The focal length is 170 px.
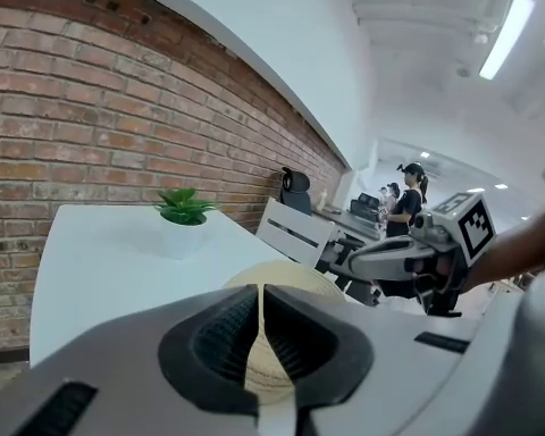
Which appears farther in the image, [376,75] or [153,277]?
[376,75]

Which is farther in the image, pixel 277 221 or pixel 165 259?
pixel 277 221

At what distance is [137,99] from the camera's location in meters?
0.376

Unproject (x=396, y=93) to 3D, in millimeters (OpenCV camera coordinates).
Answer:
(2146, -2006, 2117)

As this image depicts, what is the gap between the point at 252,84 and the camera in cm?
69.5

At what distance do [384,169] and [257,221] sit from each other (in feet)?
12.815

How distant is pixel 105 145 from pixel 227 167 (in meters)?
0.540

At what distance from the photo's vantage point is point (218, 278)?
14.38 inches

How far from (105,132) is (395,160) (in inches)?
190.87

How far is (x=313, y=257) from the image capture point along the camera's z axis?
0.816 metres

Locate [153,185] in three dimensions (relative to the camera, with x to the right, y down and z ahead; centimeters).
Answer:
(-44.8, -11.5, 55.4)

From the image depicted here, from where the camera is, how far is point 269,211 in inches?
37.18

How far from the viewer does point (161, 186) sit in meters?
0.582

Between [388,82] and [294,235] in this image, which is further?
[388,82]

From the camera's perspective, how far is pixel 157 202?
0.592 meters

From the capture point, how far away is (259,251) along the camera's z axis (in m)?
0.549

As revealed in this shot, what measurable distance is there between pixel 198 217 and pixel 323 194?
147.6 centimetres
